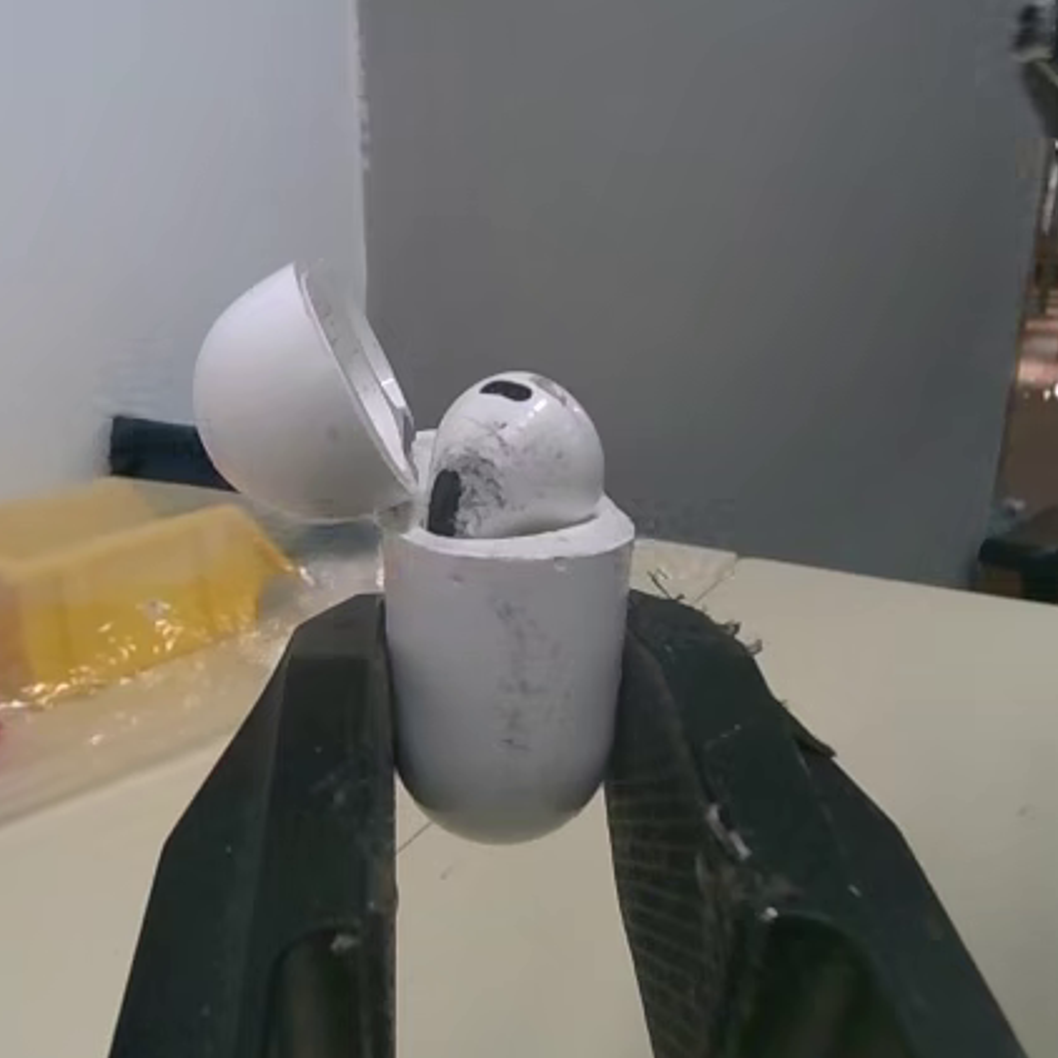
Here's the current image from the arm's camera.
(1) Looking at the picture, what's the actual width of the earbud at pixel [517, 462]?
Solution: It measures about 1.4 cm.
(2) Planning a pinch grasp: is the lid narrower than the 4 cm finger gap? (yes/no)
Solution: yes
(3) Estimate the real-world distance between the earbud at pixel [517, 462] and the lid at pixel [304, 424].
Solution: Approximately 1.6 cm.
